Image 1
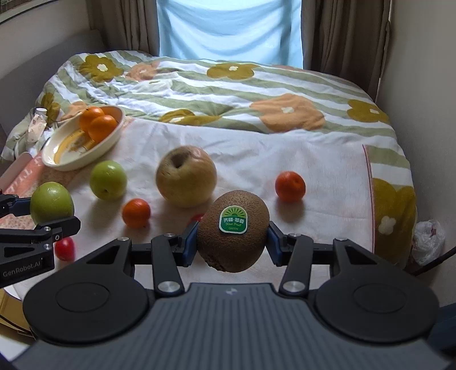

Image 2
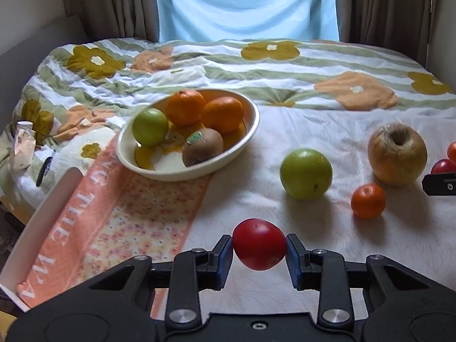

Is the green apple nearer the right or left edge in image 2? right
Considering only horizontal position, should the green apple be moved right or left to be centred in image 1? right
